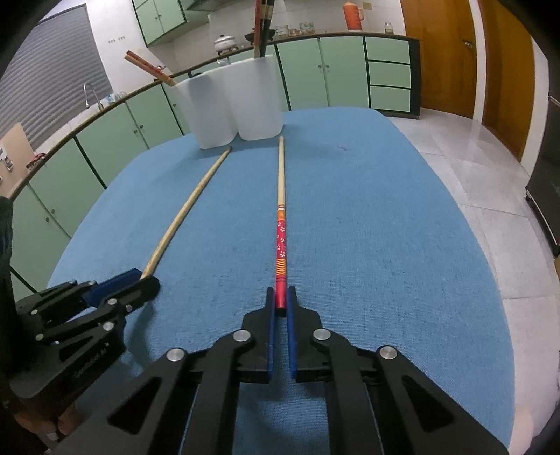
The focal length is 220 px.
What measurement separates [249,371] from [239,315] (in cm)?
6.3

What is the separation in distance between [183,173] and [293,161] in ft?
0.516

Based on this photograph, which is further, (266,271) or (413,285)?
(266,271)

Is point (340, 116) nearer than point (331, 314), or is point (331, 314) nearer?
point (331, 314)

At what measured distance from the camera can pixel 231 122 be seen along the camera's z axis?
11.33 inches

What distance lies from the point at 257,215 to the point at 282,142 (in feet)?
0.439

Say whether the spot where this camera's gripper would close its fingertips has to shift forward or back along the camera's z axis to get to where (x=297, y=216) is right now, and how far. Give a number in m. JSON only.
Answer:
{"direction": "forward", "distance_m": 0.039}

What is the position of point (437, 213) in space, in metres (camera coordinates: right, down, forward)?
(0.127, -0.020, 0.139)

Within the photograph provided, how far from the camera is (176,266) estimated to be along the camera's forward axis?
16.0 centimetres

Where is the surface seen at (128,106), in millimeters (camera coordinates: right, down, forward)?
(-1133, -984, 1075)

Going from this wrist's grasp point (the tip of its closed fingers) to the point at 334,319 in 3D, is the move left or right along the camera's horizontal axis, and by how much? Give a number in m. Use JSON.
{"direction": "right", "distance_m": 0.028}

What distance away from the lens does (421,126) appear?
1.323 meters

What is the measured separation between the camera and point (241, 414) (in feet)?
0.270

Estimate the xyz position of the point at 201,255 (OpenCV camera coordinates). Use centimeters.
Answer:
(-6.2, 1.3, 16.2)

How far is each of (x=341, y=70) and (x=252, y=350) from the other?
1970 mm

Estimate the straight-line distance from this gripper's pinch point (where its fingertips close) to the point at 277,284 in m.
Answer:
0.009

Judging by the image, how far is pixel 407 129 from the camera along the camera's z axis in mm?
1299

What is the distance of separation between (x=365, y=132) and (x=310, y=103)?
1777 mm

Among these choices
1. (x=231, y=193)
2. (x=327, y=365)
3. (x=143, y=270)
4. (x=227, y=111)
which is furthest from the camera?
(x=227, y=111)

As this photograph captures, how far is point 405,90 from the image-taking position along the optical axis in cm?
125.9

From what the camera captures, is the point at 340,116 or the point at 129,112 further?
the point at 129,112

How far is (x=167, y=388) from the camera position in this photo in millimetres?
45

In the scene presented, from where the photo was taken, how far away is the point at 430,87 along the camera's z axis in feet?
4.744

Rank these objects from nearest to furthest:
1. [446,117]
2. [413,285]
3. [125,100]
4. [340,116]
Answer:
[413,285]
[340,116]
[125,100]
[446,117]

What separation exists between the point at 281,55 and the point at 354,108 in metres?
1.657

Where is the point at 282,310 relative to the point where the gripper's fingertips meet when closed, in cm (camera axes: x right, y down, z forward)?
(0.0, 0.4, -1.3)

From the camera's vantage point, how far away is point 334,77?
4.583ft
